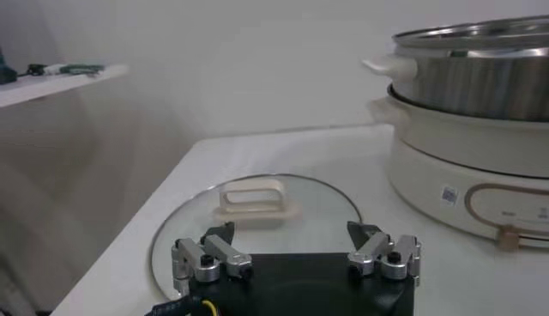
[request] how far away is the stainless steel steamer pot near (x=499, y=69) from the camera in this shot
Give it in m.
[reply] ~0.247 metres.
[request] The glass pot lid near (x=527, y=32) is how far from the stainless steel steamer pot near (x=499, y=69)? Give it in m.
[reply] ~0.275 metres.
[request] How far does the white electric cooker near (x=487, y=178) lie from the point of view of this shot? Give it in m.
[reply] ~0.288 metres.
